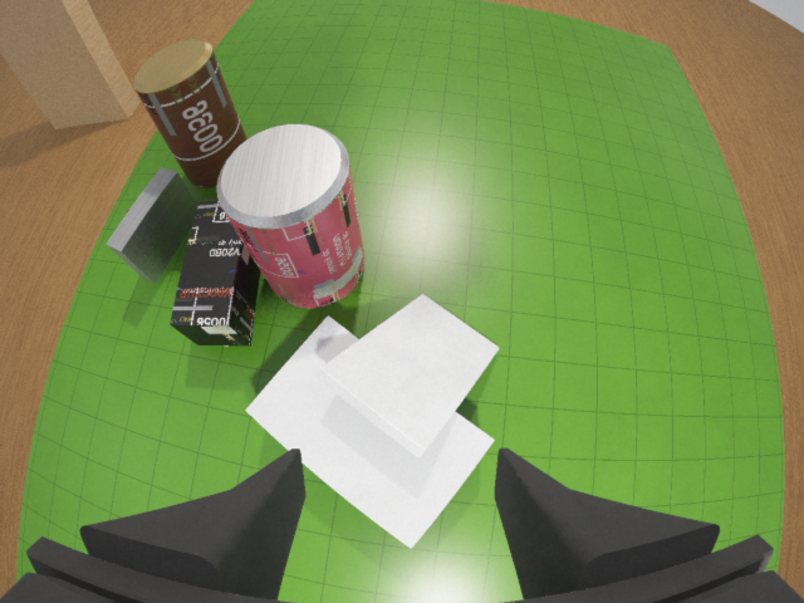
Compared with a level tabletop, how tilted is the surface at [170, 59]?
0°
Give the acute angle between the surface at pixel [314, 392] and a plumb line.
90°
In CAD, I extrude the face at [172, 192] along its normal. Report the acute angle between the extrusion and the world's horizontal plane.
0°
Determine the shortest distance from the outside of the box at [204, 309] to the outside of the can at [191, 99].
1.9 inches
